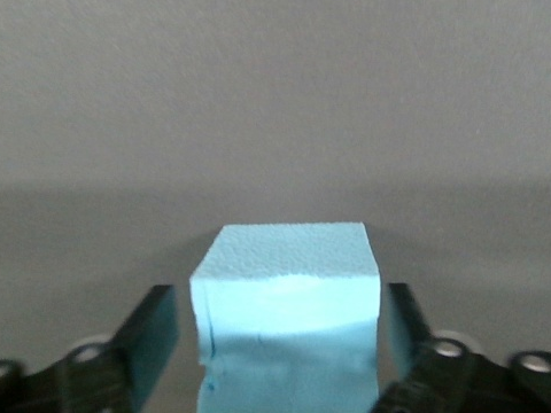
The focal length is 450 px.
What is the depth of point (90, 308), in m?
0.19
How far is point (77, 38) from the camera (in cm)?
17.9
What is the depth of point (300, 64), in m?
0.18
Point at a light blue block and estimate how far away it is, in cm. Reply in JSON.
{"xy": [287, 295], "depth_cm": 14.1}
